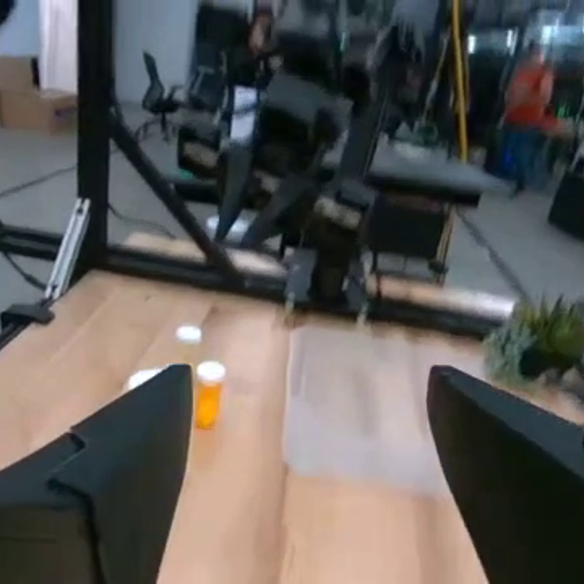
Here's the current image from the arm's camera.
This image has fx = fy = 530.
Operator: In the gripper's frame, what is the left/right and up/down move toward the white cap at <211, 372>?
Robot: 66 millimetres to the left, 187 millimetres down.
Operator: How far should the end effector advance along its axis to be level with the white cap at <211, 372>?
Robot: 344 millimetres.
